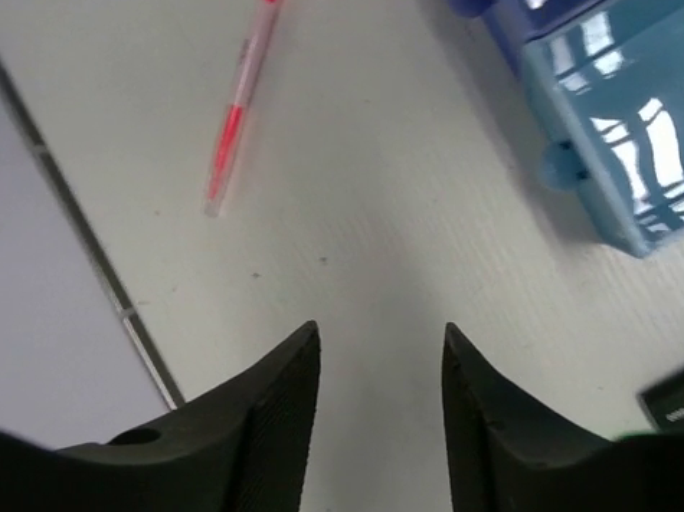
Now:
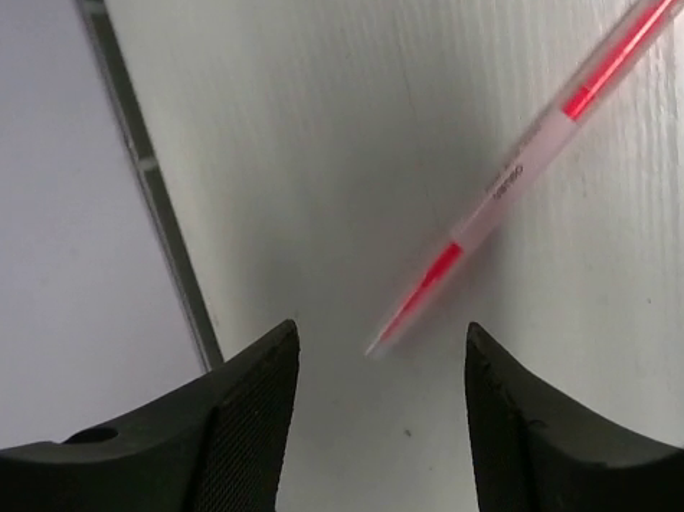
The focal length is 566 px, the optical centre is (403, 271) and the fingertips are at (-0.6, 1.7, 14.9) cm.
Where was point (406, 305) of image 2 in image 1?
[217, 163]
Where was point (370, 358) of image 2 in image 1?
[210, 216]
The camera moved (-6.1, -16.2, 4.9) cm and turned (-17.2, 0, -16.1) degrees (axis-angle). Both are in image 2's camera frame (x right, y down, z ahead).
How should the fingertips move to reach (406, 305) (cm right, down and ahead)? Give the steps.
Same point in image 1: (217, 163)
Lens distortion: small
With the camera's turn undone = (217, 163) rotated by (17.2, 0, 16.1) degrees = (261, -84)
Disparity in y = -84 - 305 = -389 px
Pixels from centre = -84 - 271 = -355 px
Depth = (focal length · move down - pixels from centre · move ahead) / disparity = (566 · (-16.2) - (-355) · 4.9) / (-389) = (-9169.2 - (-1739.5)) / (-389) = -7429.7 / (-389) = 19.1 cm
Right of the camera = (x - centre x) · depth / focal length = (406 - 403) · 19.1 / 566 = 0.1 cm
Down from the camera = (y - centre y) · depth / focal length = (305 - 271) · 19.1 / 566 = 1.1 cm
From the fingertips = (right, down, depth) - fingertips = (0.1, 1.1, 19.1) - (-0.6, 1.7, 14.9) = (0.7, -0.6, 4.2) cm
Between the fingers? no
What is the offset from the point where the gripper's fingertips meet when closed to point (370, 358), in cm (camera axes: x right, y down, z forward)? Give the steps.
Same point in image 1: (210, 216)
Lens distortion: small
With the camera's turn undone = (210, 216) rotated by (17.2, 0, 16.1) degrees = (242, -23)
Disparity in y = -23 - 358 = -381 px
Pixels from centre = -23 - 271 = -294 px
Depth = (focal length · move down - pixels from centre · move ahead) / disparity = (566 · (-16.2) - (-294) · 4.9) / (-381) = (-9169.2 - (-1440.6)) / (-381) = -7728.6 / (-381) = 20.3 cm
Right of the camera = (x - centre x) · depth / focal length = (370 - 403) · 20.3 / 566 = -1.2 cm
Down from the camera = (y - centre y) · depth / focal length = (358 - 271) · 20.3 / 566 = 3.1 cm
From the fingertips = (right, down, depth) - fingertips = (-1.2, 3.1, 20.3) - (-0.6, 1.7, 14.9) = (-0.6, 1.4, 5.4) cm
Between the fingers? no
